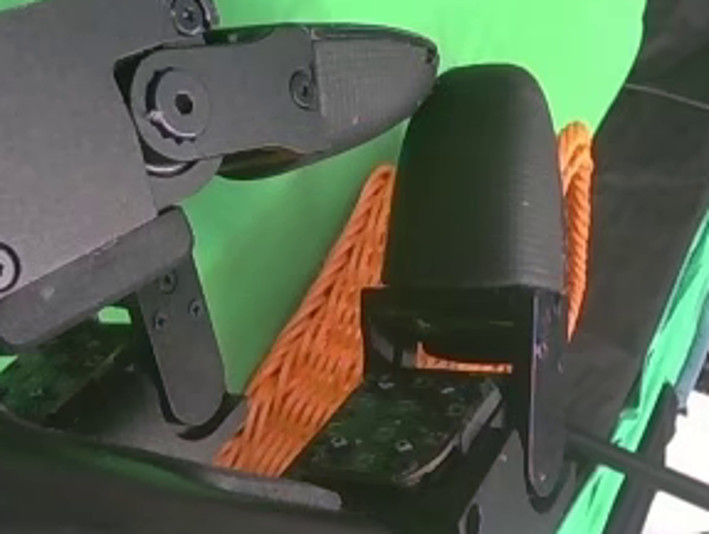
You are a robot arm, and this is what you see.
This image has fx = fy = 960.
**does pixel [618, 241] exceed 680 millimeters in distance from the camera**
yes

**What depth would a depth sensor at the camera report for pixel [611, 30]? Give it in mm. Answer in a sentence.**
It's 745 millimeters away.

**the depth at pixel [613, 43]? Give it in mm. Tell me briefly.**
About 770 millimeters.

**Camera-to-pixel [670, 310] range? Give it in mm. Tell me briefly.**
Somewhere near 1031 millimeters.

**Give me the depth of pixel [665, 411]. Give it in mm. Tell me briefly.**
Close to 1246 millimeters.

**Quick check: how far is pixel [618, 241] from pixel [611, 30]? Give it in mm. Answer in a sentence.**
I get 358 millimeters.

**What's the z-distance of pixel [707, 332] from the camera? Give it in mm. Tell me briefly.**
Roughly 1733 millimeters.

